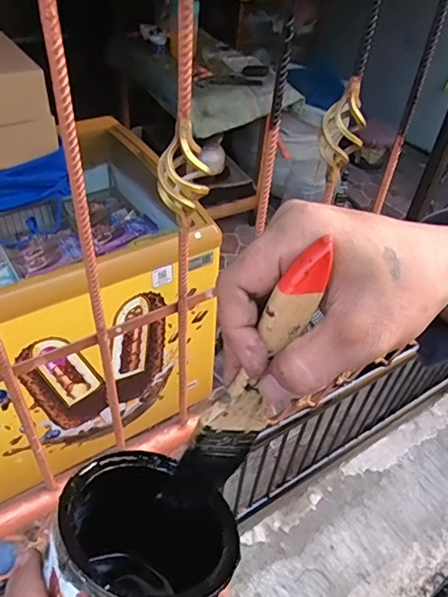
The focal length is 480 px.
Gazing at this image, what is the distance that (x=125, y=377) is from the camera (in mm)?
1312

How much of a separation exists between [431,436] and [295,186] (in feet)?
4.382

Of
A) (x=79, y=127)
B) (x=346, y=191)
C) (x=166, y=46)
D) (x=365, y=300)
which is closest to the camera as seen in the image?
(x=365, y=300)

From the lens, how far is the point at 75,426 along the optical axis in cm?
132.9

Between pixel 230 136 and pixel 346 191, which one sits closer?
pixel 230 136

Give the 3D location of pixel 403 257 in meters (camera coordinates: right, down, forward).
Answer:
(0.075, -0.017, 0.199)

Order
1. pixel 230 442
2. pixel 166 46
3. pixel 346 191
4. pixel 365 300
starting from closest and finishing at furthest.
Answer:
pixel 365 300, pixel 230 442, pixel 166 46, pixel 346 191

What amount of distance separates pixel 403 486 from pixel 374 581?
337mm

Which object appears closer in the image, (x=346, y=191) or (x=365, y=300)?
(x=365, y=300)

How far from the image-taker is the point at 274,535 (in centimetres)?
150.5

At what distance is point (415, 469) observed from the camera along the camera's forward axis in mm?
1752

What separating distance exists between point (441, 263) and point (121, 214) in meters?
1.361

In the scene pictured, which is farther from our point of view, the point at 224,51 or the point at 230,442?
the point at 224,51

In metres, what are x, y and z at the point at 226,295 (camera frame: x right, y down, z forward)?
(0.001, -0.001, 0.204)

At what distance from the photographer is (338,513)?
1.596 meters

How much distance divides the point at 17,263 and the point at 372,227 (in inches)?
48.85

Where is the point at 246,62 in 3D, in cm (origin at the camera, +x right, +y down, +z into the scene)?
(10.8, -113.0, 227.9)

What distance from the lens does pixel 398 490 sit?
1.696 meters

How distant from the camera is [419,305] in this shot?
0.649ft

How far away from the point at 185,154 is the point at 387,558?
5.188 ft

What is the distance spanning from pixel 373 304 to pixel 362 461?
1676 mm

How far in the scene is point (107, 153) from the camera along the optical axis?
1.583m

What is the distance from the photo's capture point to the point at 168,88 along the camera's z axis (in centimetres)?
207.8
